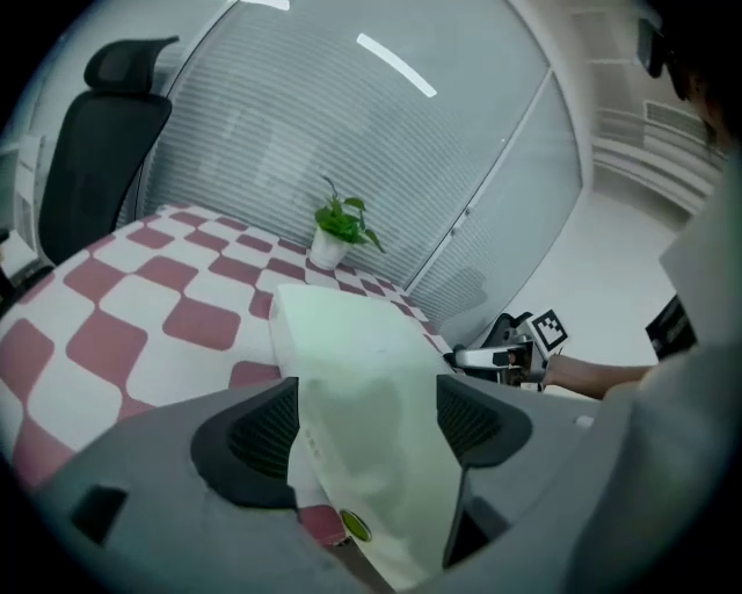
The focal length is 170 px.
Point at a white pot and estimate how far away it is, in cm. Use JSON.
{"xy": [328, 251], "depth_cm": 42.8}
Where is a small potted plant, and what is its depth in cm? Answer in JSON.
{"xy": [341, 230], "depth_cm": 40.8}
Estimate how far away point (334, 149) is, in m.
0.419
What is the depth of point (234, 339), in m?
0.168
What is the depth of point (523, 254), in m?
1.008
